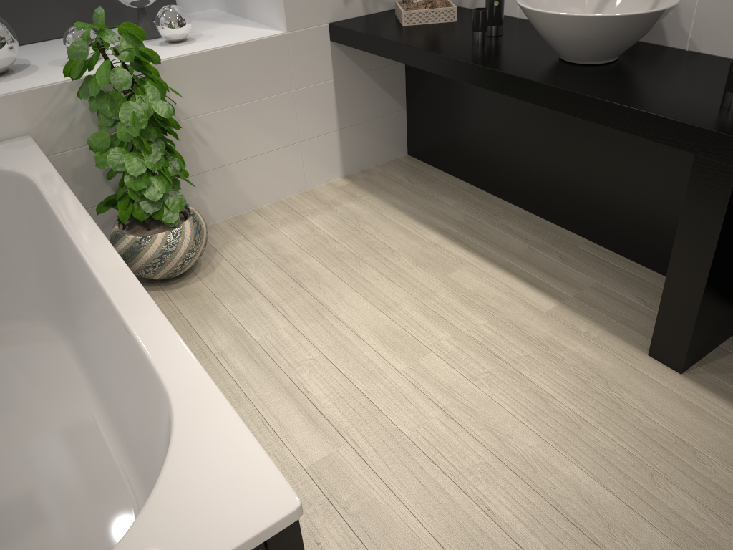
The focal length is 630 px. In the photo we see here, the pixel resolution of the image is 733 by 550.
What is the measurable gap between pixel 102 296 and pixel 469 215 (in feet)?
6.44

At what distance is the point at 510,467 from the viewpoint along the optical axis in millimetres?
1871

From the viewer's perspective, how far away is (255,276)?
2.81 metres

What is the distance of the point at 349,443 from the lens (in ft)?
6.50

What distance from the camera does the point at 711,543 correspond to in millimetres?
1633

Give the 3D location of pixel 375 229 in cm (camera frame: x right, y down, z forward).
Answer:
(4, -12, 309)

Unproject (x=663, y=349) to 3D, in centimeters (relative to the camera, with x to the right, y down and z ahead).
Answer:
(102, 33, 217)

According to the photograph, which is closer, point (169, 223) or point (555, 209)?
point (169, 223)

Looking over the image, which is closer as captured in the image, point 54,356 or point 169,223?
point 54,356

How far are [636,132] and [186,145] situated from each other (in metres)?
1.97

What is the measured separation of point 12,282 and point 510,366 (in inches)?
76.0

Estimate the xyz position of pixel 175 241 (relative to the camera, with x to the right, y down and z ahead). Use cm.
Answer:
(-80, -5, 265)

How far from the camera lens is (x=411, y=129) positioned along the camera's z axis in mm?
3705

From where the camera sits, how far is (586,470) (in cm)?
184

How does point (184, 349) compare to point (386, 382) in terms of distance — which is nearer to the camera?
point (184, 349)

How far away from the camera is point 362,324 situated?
247 centimetres

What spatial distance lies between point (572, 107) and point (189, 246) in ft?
5.30

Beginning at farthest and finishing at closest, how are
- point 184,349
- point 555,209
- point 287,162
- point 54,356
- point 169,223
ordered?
1. point 287,162
2. point 555,209
3. point 169,223
4. point 54,356
5. point 184,349

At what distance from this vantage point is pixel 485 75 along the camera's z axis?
7.85 ft

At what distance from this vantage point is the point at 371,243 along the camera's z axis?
9.78ft

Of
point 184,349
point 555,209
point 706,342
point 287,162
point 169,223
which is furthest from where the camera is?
point 287,162

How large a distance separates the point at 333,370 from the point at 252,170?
4.51 ft

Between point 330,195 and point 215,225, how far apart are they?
636mm
